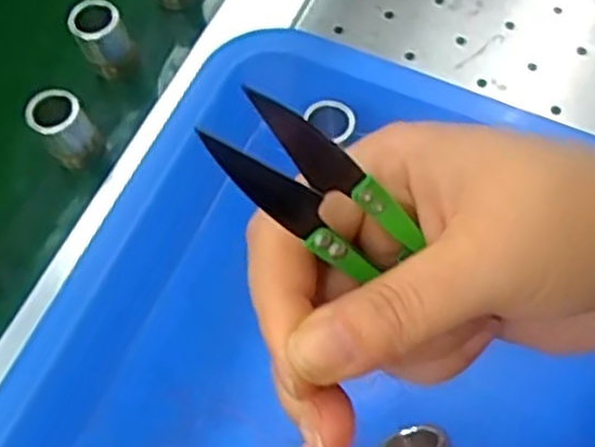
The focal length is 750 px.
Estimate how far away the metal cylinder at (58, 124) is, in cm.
34.2
